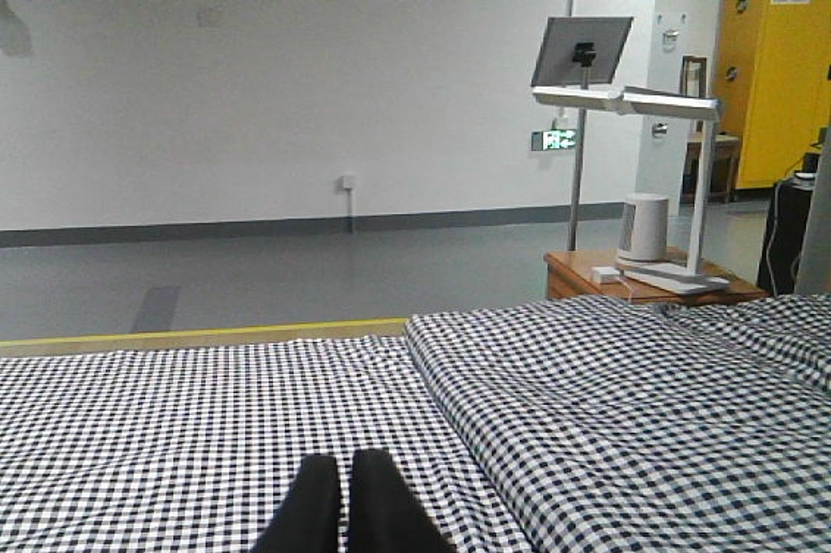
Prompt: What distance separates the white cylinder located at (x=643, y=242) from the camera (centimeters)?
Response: 197.4 cm

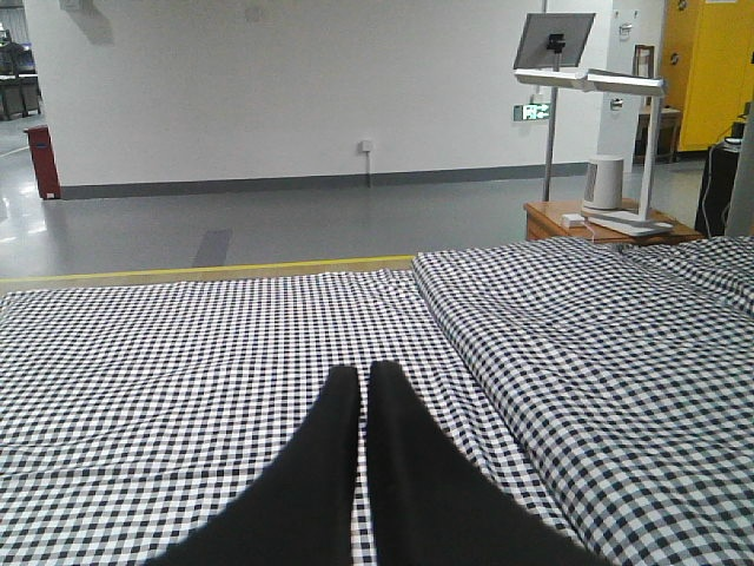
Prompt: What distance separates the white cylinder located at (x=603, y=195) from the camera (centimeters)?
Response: 197.6 cm

